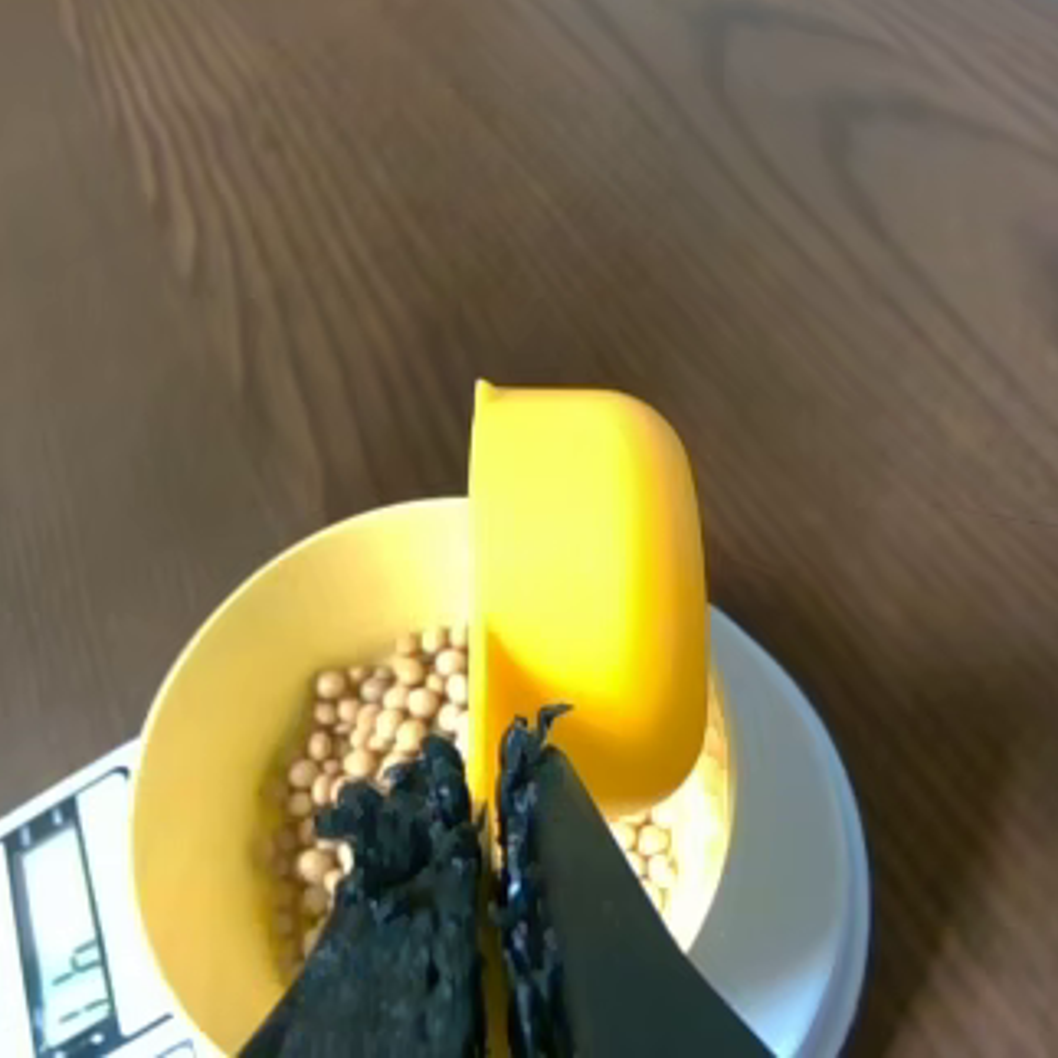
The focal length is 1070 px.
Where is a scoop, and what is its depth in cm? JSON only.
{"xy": [587, 630], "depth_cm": 12.9}
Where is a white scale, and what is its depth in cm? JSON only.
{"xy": [57, 987], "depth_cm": 26.0}
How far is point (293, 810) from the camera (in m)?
0.24
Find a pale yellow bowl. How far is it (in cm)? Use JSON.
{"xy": [371, 581], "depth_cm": 24.7}
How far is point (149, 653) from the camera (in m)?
0.33
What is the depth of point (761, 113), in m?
0.41
